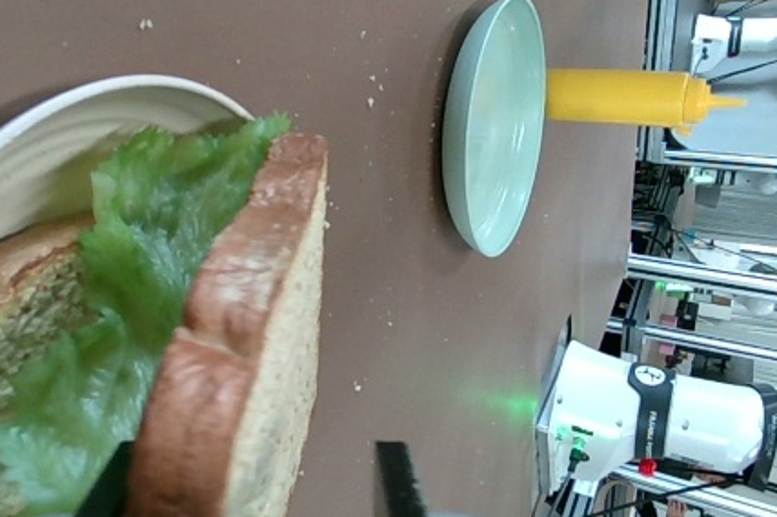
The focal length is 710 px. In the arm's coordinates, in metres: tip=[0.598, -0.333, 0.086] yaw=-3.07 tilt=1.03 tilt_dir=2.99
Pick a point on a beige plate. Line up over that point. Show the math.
Beige plate: at (24, 175)
Going straight down, the gripper lands at: (76, 402)
Gap right in the picture ≈ 0.008 m, ignoring height (the point only appears left of the landing spot because of the viewpoint)
Gap up in the picture ≈ 0.062 m
Picture right, in the arm's axes = (cos(yaw), sin(yaw)) = (cos(-3.07), sin(-3.07)) = (-0.997, -0.072)
Picture up, in the arm's axes = (-sin(yaw), cos(yaw)) = (0.072, -0.997)
Move = gap right × picture right + gap up × picture up = 0.008 × (-0.997, -0.072) + 0.062 × (0.072, -0.997) = (-0.004, -0.062) m
Target = tip + move = (0.598, -0.333) + (-0.004, -0.062) = (0.594, -0.395) m
Distance to move = √((-0.004)² + (-0.062)²) = 0.062 m
Lined up before the move (within 0.02 m)? 0.062 ≥ 0.02, so no
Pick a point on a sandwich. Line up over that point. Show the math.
Sandwich: at (150, 319)
Going straight down, the gripper lands at: (76, 402)
Gap right in the picture ≈ 0.020 m
Gap up in the picture ≈ 0.021 m
Picture right, in the arm's axes = (cos(yaw), sin(yaw)) = (cos(-3.07), sin(-3.07)) = (-0.997, -0.072)
Picture up, in the arm's axes = (-sin(yaw), cos(yaw)) = (0.072, -0.997)
Move = gap right × picture right + gap up × picture up = 0.020 × (-0.997, -0.072) + 0.021 × (0.072, -0.997) = (-0.018, -0.022) m
Target = tip + move = (0.598, -0.333) + (-0.018, -0.022) = (0.580, -0.355) m
Distance to move = √((-0.018)² + (-0.022)²) = 0.028 m
Lined up before the move (within 0.02 m)? 0.028 ≥ 0.02, so no
